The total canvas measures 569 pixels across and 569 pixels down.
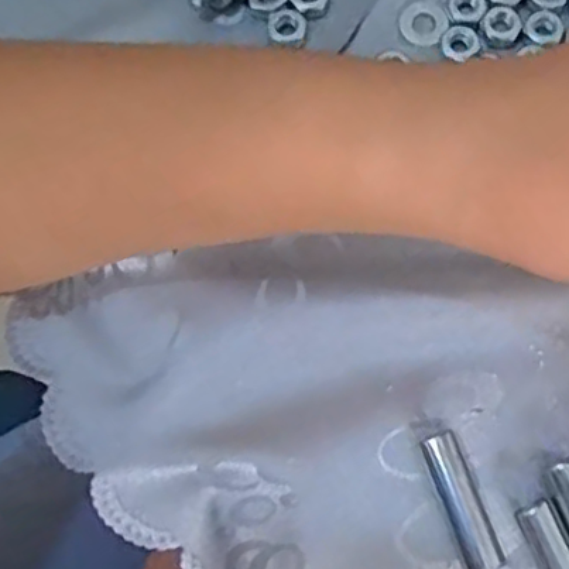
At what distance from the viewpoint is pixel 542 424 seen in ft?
0.751

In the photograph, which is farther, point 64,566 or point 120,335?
point 64,566

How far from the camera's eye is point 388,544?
0.223 meters

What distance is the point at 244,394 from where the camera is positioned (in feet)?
0.782

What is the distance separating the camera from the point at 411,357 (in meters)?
0.236

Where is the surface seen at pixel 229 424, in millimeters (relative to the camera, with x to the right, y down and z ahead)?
(-15, 41, 236)

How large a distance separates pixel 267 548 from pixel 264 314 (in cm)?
6.7

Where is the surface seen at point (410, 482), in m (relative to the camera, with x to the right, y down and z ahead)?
(0.036, 0.057, 0.228)

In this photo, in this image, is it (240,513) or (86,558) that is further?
(86,558)

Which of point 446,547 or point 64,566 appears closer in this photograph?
point 446,547

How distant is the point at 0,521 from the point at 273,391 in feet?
0.847

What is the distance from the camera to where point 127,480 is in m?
0.245

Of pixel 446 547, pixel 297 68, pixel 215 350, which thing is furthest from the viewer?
pixel 215 350

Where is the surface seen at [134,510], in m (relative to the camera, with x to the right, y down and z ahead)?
(-0.044, 0.067, 0.247)

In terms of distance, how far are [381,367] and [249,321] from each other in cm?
4.3

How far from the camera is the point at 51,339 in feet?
0.884

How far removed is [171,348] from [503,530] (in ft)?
0.363

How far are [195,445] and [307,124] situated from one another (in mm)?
108

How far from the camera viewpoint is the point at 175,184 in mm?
193

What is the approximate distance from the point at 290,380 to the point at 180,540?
0.196 feet

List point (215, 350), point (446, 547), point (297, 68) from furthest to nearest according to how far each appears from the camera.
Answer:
point (215, 350) → point (446, 547) → point (297, 68)

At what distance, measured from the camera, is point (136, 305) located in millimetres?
253

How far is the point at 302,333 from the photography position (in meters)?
0.241
